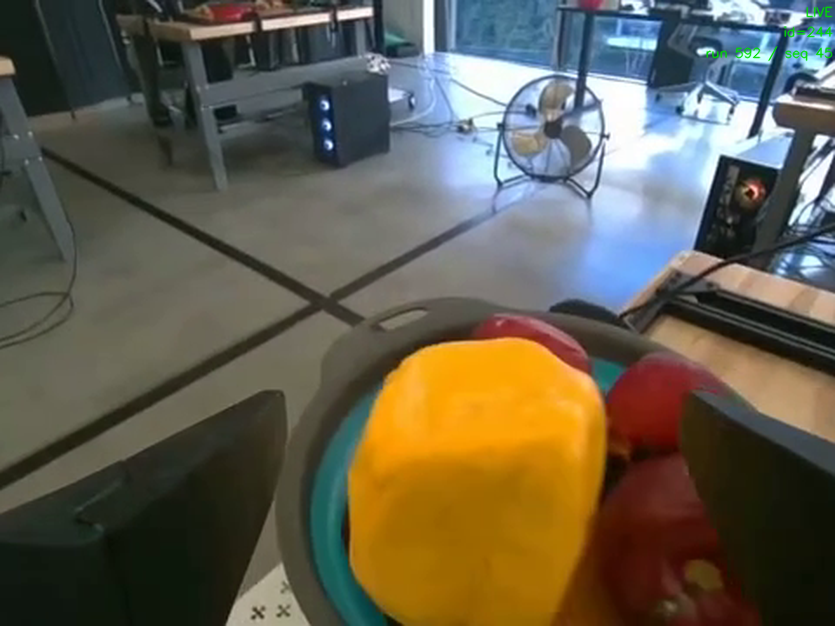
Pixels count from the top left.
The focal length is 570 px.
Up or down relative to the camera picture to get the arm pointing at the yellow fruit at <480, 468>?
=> down
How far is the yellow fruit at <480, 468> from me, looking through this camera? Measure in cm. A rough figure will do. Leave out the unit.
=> 14
